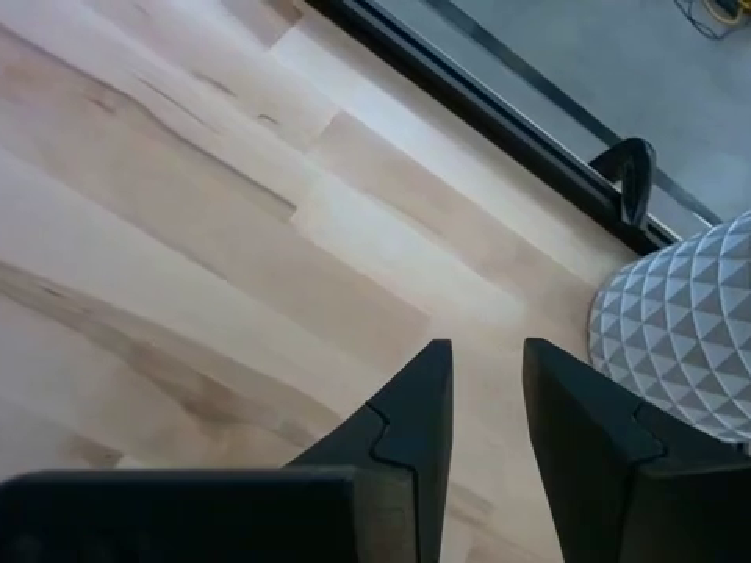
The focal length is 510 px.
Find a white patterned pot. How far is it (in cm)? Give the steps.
Pixel: (682, 338)
Opposite edges: (666, 247), (737, 439)
Apparent span = sqrt((737 - 666)^2 + (439 - 247)^2) = 205 px
Real span: about 11.9 cm
Depth = focal length * real span / apparent span = 510 * 11.9 / 205 = 29.6 cm
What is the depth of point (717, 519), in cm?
4.5
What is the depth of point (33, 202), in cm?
23.2
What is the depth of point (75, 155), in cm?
24.6
